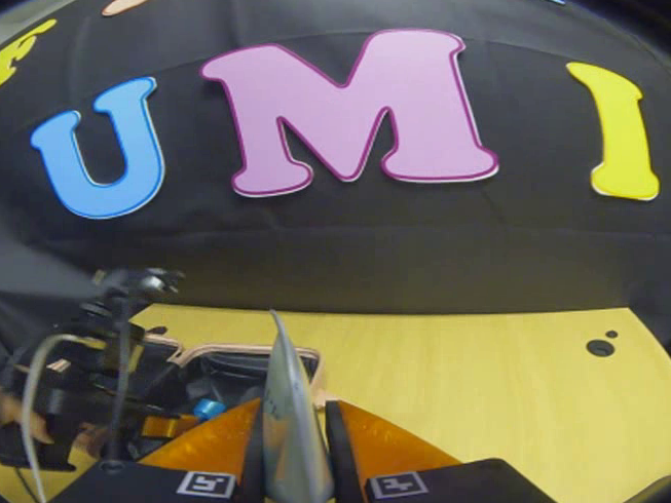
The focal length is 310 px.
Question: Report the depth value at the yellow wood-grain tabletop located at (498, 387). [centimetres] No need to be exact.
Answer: 35 cm.

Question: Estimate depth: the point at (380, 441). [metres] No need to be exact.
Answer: 0.09 m.

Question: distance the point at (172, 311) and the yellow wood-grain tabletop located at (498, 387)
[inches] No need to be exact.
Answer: 29 in.

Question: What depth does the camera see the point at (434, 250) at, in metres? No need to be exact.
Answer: 0.47 m.

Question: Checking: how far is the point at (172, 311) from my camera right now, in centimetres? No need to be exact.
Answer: 69 cm.

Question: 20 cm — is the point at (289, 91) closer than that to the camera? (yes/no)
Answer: No.

